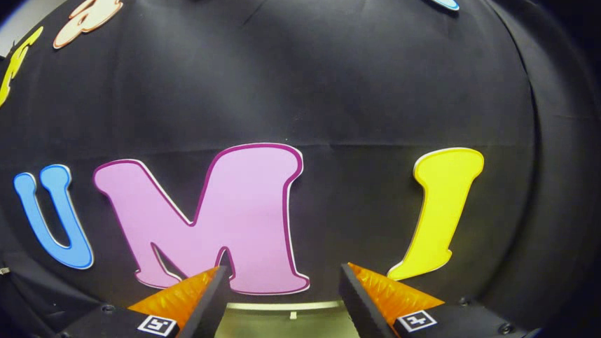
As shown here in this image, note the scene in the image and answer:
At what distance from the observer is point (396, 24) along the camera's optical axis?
0.855 feet

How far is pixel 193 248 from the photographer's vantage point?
29.9cm

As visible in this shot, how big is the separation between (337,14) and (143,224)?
1.555ft

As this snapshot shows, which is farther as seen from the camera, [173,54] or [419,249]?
[419,249]

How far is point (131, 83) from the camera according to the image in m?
0.239

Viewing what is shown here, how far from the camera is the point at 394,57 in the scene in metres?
0.270

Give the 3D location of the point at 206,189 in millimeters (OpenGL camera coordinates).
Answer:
(-124, -31, -280)

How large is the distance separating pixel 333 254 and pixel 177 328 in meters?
0.295

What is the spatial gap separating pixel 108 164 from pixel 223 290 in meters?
0.304

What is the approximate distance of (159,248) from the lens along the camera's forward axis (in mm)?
295

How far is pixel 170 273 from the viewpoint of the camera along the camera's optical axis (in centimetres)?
31.1

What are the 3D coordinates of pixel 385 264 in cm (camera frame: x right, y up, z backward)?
(15.3, -18.7, -34.1)

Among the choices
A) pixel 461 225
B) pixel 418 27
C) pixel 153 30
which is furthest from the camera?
pixel 461 225

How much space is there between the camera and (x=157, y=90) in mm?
248

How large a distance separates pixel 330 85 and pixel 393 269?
1.176 ft

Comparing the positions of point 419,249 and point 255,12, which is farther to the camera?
point 419,249

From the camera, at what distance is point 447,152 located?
11.52 inches

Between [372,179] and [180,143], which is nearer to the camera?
[180,143]

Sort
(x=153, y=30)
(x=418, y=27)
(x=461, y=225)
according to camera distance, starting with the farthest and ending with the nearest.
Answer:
1. (x=461, y=225)
2. (x=418, y=27)
3. (x=153, y=30)

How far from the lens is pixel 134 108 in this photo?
0.248 meters

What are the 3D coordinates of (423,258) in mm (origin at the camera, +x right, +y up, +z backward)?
(236, -188, -345)

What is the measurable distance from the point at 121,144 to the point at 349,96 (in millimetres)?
337

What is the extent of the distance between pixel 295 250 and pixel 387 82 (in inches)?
12.02
